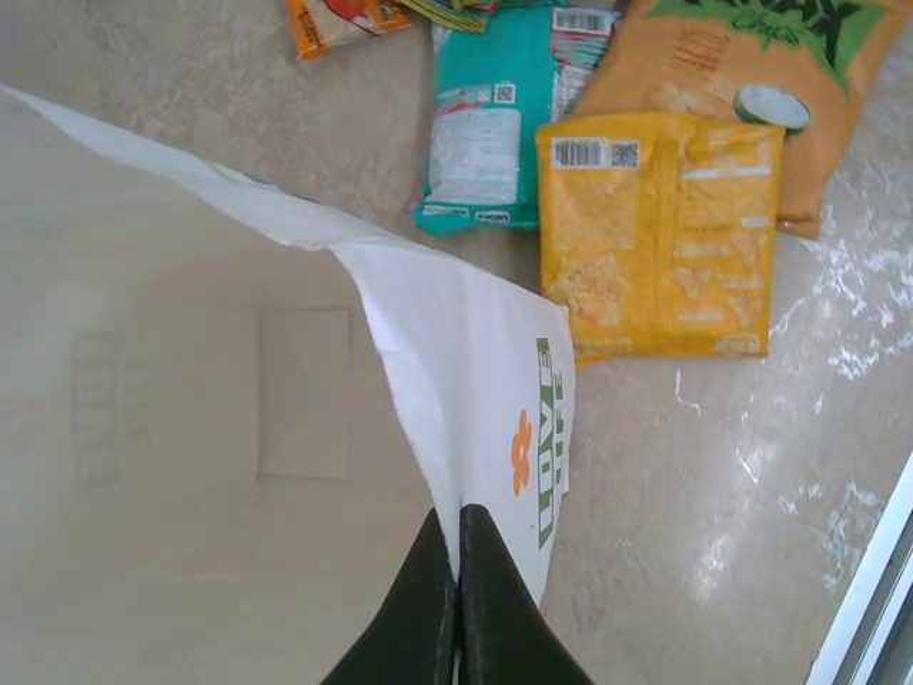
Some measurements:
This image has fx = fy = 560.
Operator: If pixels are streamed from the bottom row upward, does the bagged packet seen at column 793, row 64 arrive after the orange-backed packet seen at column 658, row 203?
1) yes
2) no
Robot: 1
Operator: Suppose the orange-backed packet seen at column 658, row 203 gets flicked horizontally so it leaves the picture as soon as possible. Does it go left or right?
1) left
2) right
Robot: 2
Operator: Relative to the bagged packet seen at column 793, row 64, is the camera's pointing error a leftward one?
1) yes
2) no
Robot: 1
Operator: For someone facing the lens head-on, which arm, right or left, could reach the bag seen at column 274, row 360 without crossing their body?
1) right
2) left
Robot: 1
